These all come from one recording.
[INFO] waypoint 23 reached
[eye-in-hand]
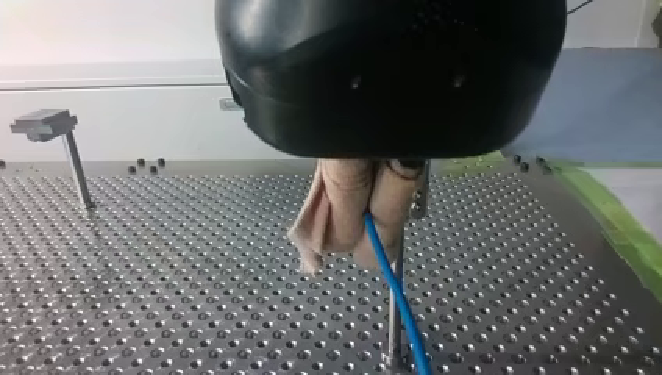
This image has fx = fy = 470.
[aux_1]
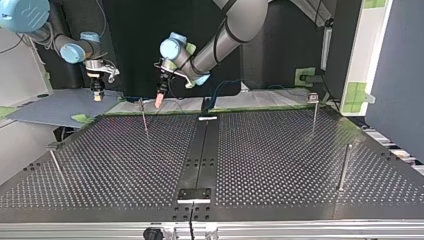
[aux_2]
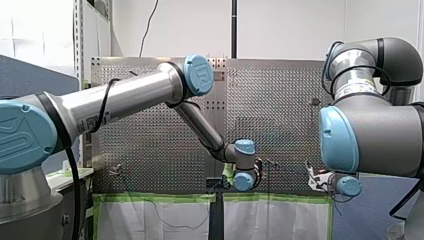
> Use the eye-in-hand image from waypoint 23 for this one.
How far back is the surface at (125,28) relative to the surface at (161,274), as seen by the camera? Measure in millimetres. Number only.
864
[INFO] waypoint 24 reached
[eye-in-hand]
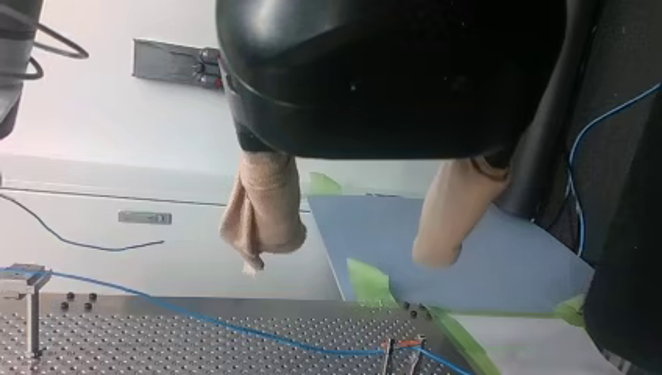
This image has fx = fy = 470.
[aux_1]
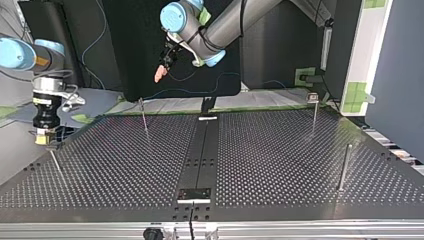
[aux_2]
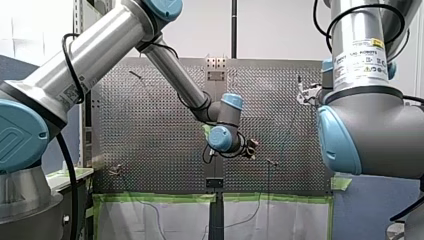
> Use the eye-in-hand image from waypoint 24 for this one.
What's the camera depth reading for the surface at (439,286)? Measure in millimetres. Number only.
944
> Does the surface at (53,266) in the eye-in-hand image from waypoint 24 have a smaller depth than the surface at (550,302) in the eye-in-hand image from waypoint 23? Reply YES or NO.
NO.
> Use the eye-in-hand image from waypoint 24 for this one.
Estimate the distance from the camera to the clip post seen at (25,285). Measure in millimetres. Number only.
482
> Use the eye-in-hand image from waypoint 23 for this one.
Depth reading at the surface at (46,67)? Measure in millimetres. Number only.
1245
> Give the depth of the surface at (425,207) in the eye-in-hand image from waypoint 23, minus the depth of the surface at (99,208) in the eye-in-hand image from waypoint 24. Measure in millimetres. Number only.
-829
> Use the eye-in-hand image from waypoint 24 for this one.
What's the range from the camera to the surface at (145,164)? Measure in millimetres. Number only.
1343
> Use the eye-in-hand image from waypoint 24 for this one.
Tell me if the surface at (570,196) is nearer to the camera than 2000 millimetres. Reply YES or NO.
YES.
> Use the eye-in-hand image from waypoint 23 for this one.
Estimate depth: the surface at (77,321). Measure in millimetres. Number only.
357
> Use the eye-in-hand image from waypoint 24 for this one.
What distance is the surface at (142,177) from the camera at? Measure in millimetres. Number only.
1250
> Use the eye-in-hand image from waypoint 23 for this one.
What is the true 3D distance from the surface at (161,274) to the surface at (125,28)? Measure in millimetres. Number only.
1094
